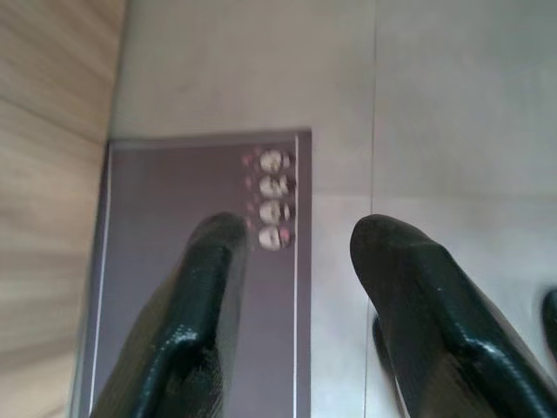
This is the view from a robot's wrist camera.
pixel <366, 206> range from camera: 64.0 cm
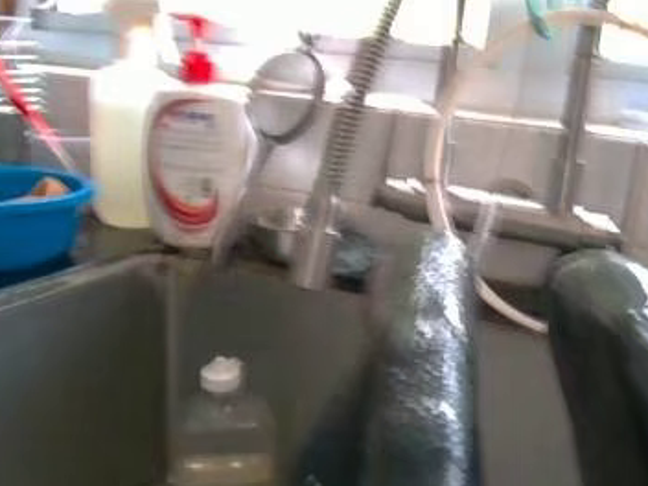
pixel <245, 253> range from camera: 62.4 cm
